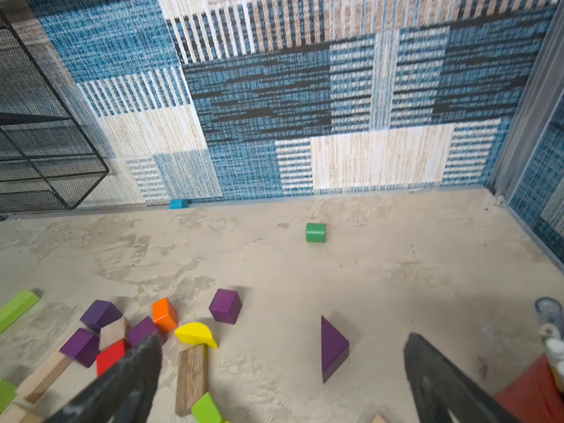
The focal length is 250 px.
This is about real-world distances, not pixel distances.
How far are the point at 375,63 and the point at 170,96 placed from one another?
36.5cm

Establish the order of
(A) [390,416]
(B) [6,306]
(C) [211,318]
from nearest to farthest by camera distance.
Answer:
(A) [390,416]
(C) [211,318]
(B) [6,306]

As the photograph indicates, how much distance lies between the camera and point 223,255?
425 millimetres

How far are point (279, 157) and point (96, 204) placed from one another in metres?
0.486

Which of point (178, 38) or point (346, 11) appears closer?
point (346, 11)

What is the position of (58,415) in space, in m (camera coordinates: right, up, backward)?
(-0.056, -0.048, -0.063)

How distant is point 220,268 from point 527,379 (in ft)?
1.174

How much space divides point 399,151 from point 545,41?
0.747 feet

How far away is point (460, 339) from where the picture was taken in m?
0.273

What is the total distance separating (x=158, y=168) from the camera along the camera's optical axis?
552 millimetres

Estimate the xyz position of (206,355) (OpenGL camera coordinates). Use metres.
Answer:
(-0.091, -0.162, -0.299)

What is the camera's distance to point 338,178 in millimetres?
521

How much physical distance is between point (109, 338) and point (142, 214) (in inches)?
11.78

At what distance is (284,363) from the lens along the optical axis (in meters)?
0.284

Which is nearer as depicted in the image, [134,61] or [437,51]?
[437,51]

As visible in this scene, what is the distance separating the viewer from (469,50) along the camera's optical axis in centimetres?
37.0

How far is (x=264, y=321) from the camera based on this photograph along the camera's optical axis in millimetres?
325

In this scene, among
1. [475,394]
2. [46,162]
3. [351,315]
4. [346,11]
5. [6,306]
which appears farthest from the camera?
[46,162]

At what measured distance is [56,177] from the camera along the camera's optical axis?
58.8 cm

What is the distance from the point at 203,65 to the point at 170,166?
8.52 inches

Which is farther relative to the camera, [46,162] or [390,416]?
[46,162]

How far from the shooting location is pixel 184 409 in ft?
0.828

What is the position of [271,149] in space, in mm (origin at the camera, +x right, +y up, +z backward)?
(-22, 117, -500)
